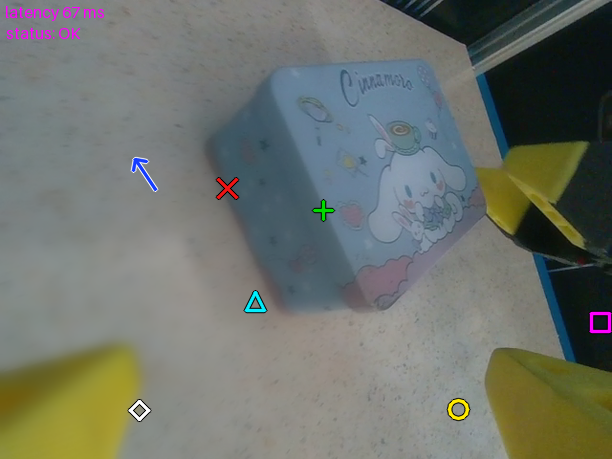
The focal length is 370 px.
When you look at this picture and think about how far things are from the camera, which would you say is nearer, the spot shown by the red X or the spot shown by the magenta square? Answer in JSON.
{"value": "spot shown by the red X"}
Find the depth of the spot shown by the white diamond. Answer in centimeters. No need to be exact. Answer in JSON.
{"value_cm": 17}
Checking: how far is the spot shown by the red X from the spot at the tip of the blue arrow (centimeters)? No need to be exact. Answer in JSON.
{"value_cm": 5}
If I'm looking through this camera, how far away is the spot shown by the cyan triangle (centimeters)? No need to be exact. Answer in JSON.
{"value_cm": 22}
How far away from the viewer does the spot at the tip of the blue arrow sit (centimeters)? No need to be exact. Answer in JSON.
{"value_cm": 20}
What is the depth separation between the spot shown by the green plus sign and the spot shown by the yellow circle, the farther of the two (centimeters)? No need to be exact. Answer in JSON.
{"value_cm": 15}
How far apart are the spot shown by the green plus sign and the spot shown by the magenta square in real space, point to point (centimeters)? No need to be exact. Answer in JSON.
{"value_cm": 57}
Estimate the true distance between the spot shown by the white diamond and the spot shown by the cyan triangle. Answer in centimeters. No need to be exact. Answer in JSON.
{"value_cm": 8}
